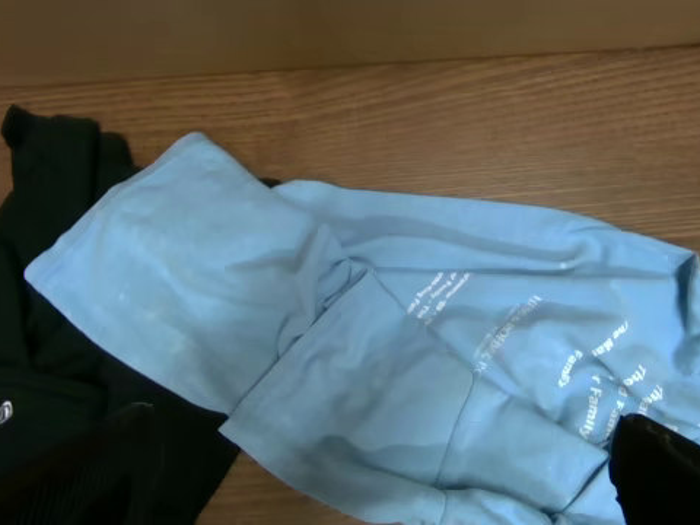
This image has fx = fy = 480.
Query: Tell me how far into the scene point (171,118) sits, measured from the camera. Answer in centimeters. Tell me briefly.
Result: From the lens, point (171,118) is about 40.2 centimeters away.
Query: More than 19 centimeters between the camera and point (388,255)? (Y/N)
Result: Y
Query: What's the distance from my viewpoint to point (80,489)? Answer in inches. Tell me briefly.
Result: Seen from the camera, point (80,489) lies at a depth of 3.0 inches.
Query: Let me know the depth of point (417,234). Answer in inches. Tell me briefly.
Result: Along the camera's viewing axis, point (417,234) is 14.6 inches out.
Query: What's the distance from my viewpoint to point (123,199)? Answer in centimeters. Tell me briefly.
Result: Seen from the camera, point (123,199) lies at a depth of 36.7 centimeters.
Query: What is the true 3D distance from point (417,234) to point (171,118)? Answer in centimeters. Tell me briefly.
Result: Measured in 3D, the distance from point (417,234) to point (171,118) is 22.4 centimeters.
